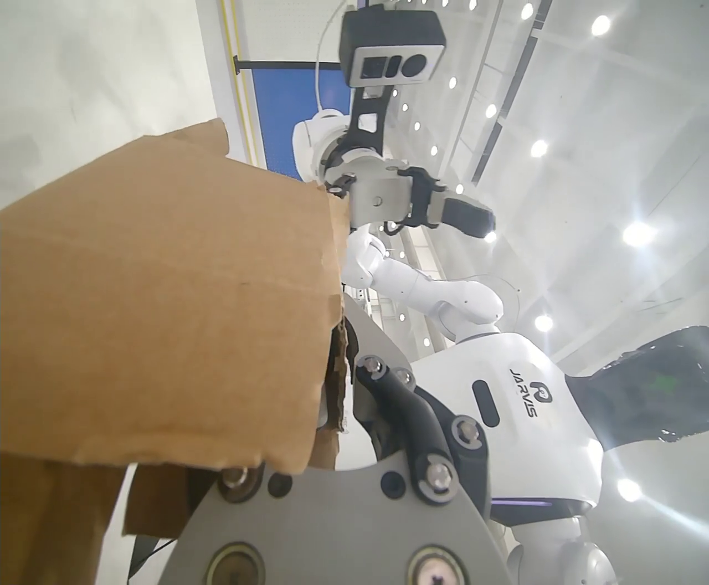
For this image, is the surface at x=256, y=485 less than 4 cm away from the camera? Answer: no
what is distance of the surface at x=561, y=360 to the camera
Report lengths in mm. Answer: 3738
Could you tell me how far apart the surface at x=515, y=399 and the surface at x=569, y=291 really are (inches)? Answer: 185.4
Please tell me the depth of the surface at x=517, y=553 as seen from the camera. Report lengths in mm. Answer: 360
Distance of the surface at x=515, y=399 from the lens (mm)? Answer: 371
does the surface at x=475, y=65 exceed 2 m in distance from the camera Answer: yes
